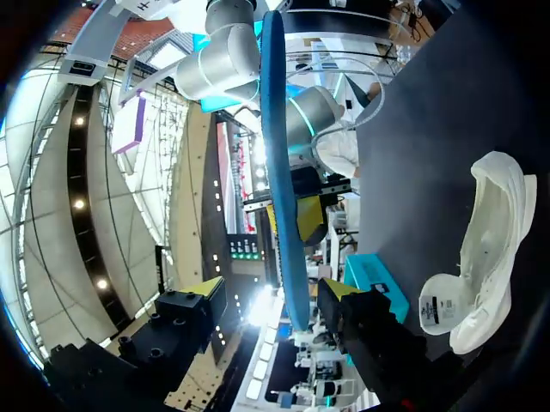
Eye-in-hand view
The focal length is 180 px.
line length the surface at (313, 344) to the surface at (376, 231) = 17.3 ft
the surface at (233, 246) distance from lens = 21.2 ft
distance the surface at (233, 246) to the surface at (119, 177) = 14.9 ft
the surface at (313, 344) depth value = 13.8 ft
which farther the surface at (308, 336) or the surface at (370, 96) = the surface at (308, 336)
